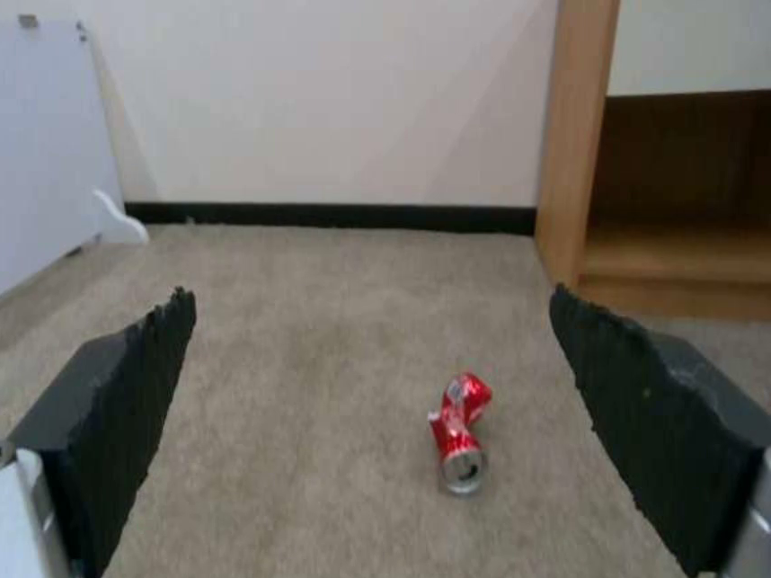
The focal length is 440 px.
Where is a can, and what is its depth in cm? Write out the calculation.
Location: (461, 454)
Edges: (440, 453), (478, 444)
Span in pixels = sqrt((478 - 440)^2 + (453 - 444)^2) = 39 px
Actual span: about 4.2 cm
Depth = focal length * actual span / span in pixels = 440 * 4.2 / 39 = 47.4 cm
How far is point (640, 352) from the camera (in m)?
0.091
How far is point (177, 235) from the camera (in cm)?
118.5
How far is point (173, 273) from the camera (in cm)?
99.5
